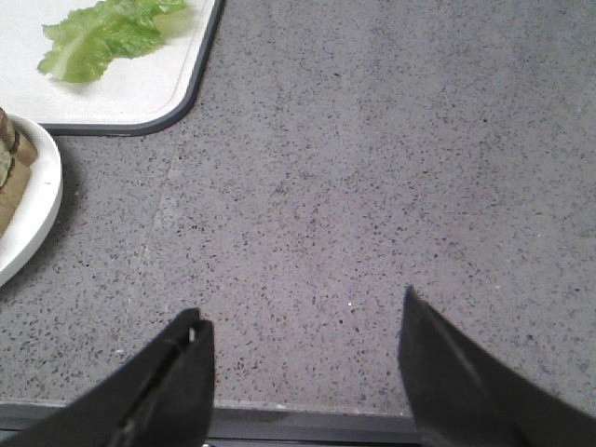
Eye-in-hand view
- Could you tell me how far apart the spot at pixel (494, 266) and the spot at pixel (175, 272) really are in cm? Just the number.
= 19.7
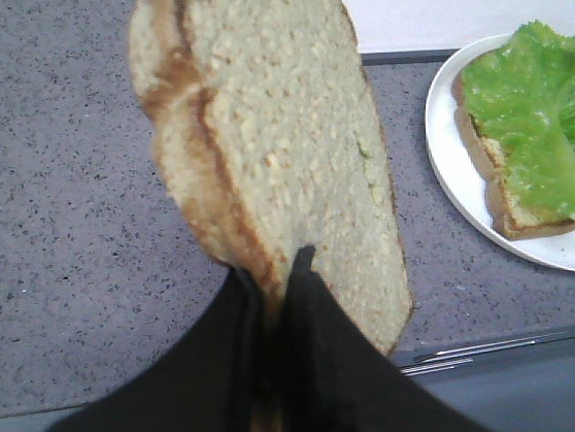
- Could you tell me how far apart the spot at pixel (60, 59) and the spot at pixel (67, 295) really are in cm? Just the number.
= 16.6
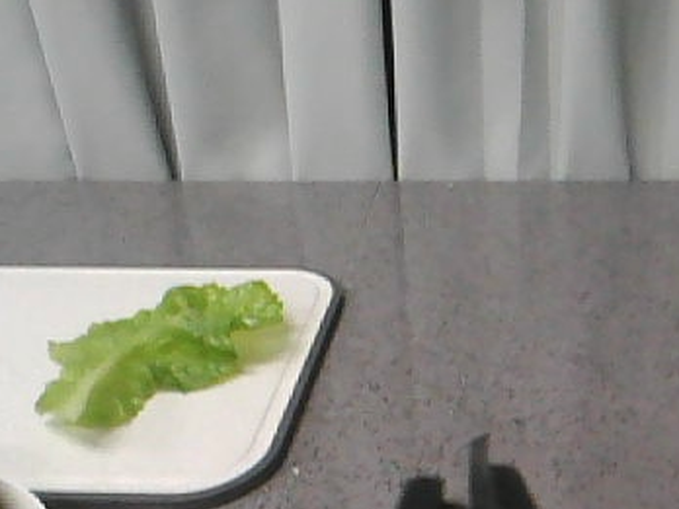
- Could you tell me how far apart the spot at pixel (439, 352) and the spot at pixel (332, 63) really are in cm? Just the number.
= 32.2
